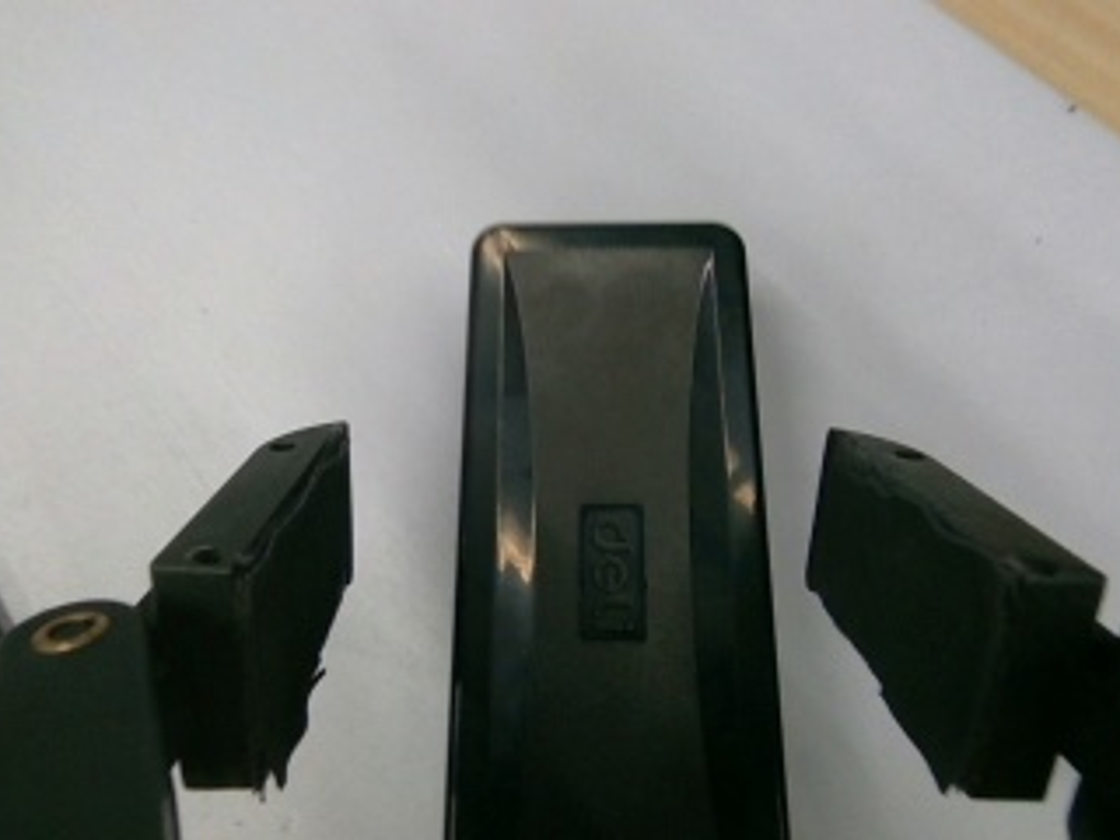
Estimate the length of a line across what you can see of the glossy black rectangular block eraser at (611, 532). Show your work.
Physical span ≈ 4.7 cm
Endpoints: (460, 532), (764, 532)
Span in the image = 764 - 460 = 304 px
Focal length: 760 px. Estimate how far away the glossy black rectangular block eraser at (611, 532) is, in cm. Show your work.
Depth = focal length × physical span / span in the image = 760 × 4.7 / 304 = 11.8 cm
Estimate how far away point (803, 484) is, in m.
0.148
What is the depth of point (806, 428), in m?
0.152
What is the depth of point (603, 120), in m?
0.178
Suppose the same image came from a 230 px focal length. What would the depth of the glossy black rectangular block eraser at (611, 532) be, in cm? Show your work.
Depth = focal length × physical span / span in the image = 230 × 4.7 / 304 = 3.6 cm
